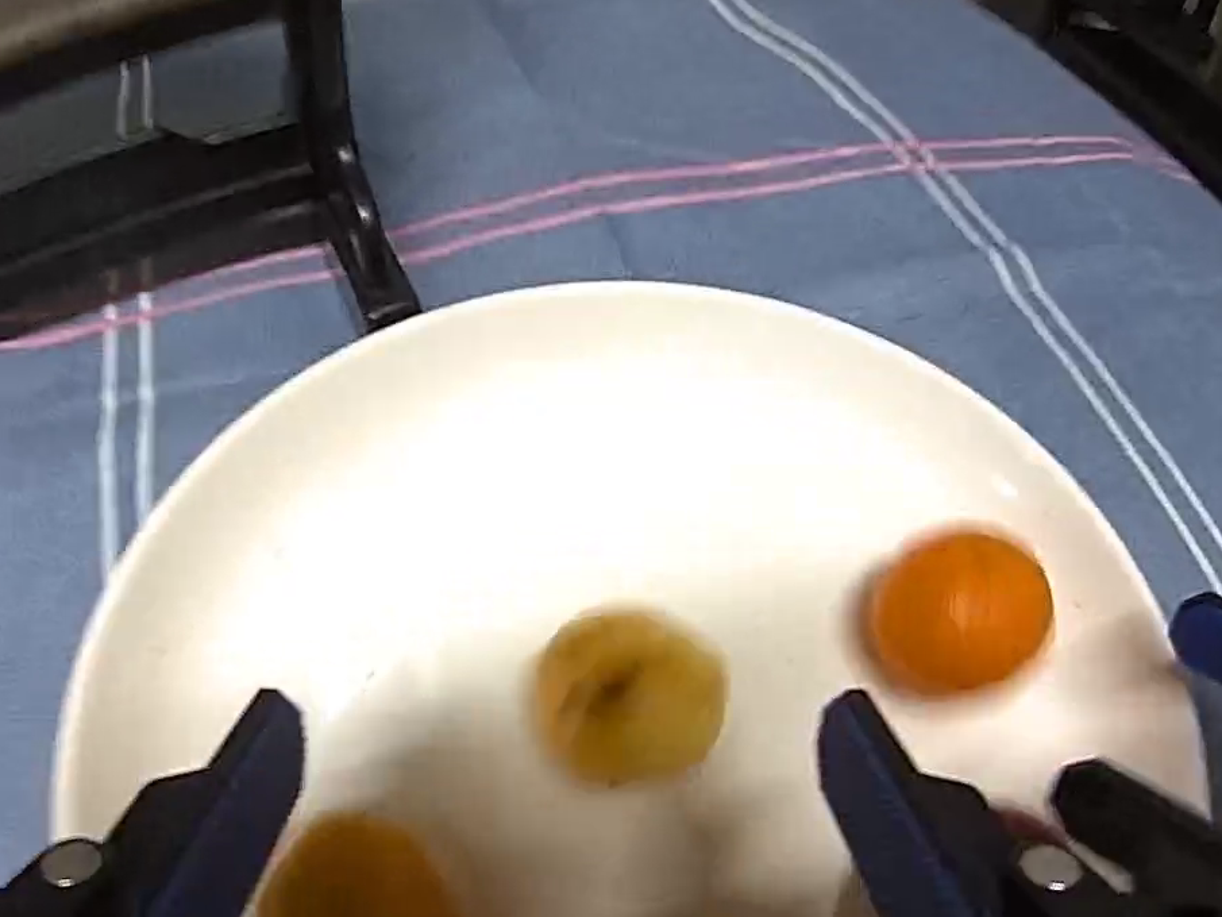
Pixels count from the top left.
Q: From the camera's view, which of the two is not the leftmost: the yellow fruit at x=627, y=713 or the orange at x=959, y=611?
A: The orange
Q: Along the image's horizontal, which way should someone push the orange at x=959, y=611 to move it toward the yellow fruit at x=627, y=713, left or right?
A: Left
